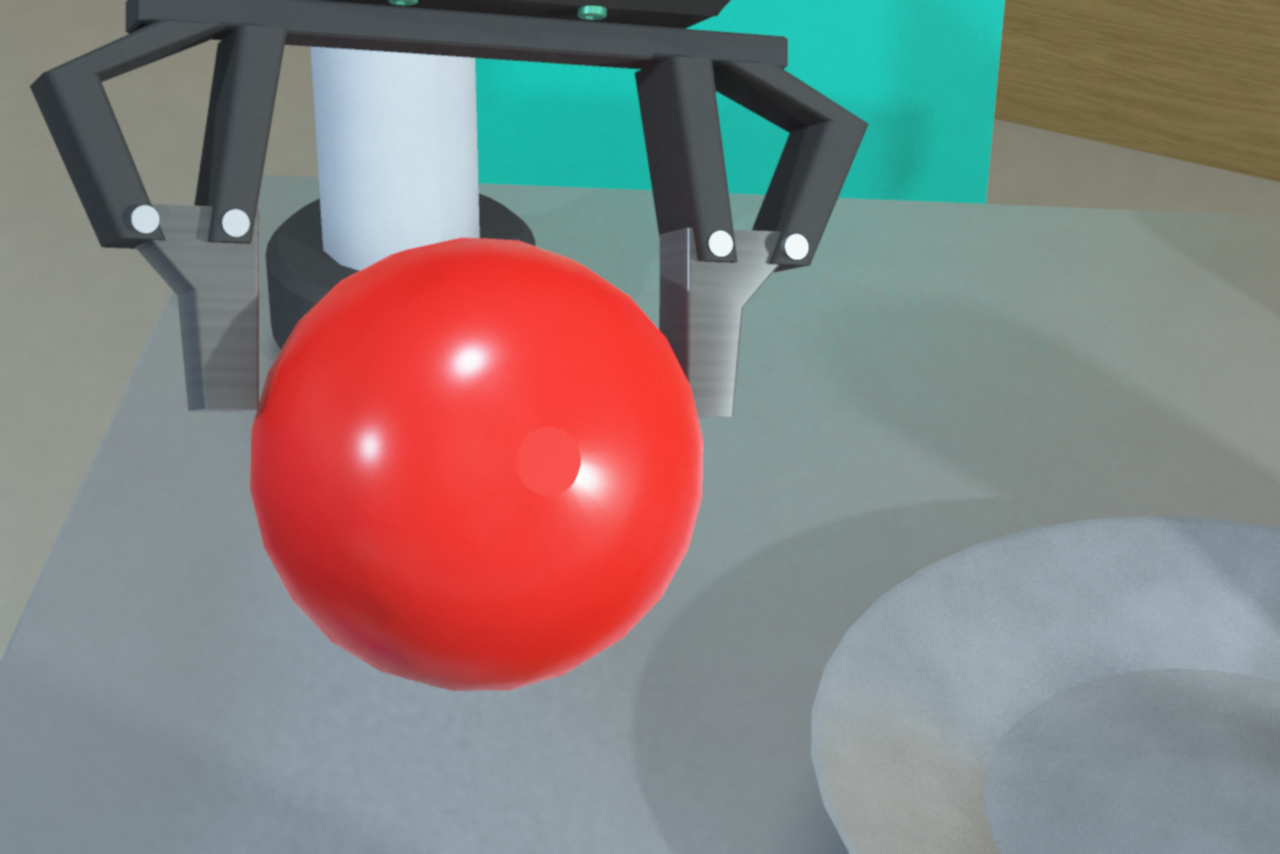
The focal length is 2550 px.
Q1. Is the point at (x=324, y=475) nearer the camera than the point at (x=981, y=92) is?
A1. Yes

Q2. Is the point at (x=939, y=818) more in the foreground than the point at (x=856, y=182)?
A2. Yes

Q3. camera distance: the point at (x=412, y=502) less than the point at (x=623, y=71)?
A3. Yes

Q4. From the camera, how far is the point at (x=759, y=125)?
A4. 208 cm

Q5. Next, the distance between the point at (x=981, y=92) and the point at (x=623, y=71).
A5. 29 cm

